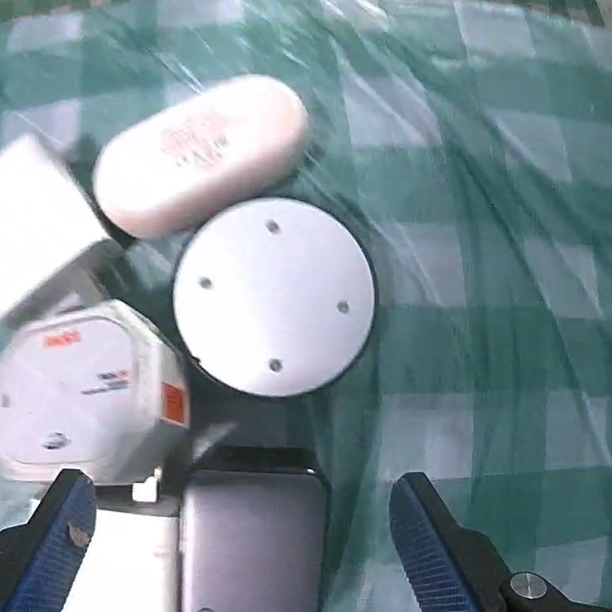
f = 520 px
(1) To increase the gap between the white cube charger and the round silver disc by moving only the white cube charger, do I sweep it left or right in the image?
Solution: left
(2) If a robot asked for the item further left, in the camera's view, chose wrongly, which did it take, the white cube charger or the round silver disc?
Solution: the round silver disc
(3) If the goal is to get the green checked cloth at x=598, y=310 nearer the photo's vertical midline, should I tap its right or left side?
Solution: right
(4) Reading the photo as a north-up map, which of the white adapter or the round silver disc would you reach first when walking in from its southern edge?
Solution: the white adapter
(5) If the camera turned toward the white adapter and badly overshot, from which edge of the view would the white adapter leave, right or left?
Solution: right
(6) To push the white adapter off the nearer of the photo's left and right edges, which side of it do I poke, right or left?
Solution: right
